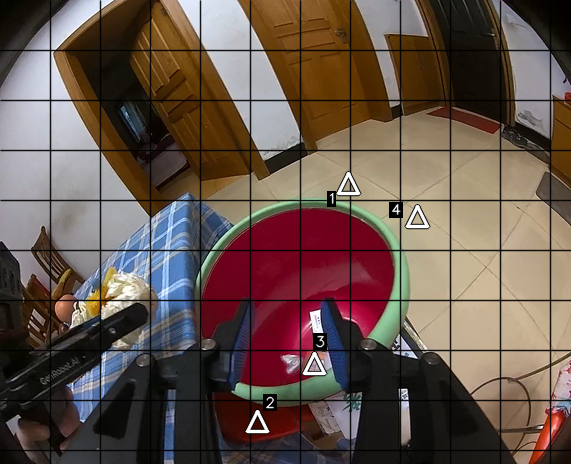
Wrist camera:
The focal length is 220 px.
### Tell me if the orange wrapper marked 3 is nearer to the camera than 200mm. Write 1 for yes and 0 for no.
0

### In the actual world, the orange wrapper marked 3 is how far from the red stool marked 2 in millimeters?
144mm

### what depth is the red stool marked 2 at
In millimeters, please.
205mm

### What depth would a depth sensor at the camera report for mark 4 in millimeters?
864mm

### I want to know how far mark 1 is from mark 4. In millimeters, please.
482mm

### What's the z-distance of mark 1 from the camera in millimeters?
1215mm

